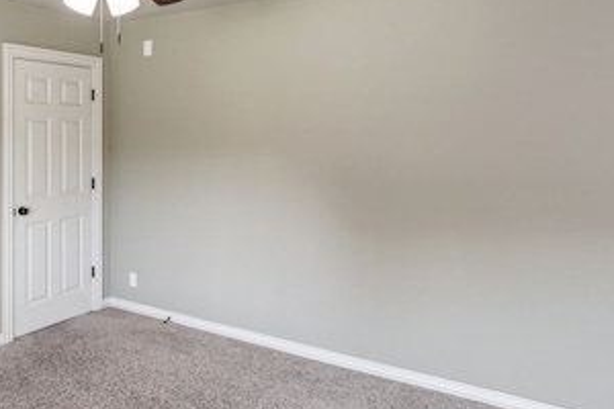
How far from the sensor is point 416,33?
3.39 m

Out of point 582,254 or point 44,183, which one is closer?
point 582,254

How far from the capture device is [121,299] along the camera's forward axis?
4584mm

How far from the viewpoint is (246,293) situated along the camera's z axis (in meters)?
4.09

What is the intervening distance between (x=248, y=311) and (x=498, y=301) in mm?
1631

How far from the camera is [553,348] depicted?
11.0 feet

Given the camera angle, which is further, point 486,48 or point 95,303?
point 95,303

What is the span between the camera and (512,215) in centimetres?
334

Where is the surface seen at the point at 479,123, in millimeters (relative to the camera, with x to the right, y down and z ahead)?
(931, -484, 3338)

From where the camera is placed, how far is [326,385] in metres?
3.55

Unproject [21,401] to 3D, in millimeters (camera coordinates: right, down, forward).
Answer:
(-1610, 1107, 2950)

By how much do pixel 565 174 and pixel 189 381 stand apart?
2.40 m

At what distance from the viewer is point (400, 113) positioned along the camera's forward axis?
349 cm

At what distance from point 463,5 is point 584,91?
76 cm

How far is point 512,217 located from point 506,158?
1.07ft

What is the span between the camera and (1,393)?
3.01m

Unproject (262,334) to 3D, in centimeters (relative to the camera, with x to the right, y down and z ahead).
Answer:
(-36, 91, 408)

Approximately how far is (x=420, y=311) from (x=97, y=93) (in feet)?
9.63

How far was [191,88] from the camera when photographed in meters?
4.07

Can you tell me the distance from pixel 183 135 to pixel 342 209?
1.37 m
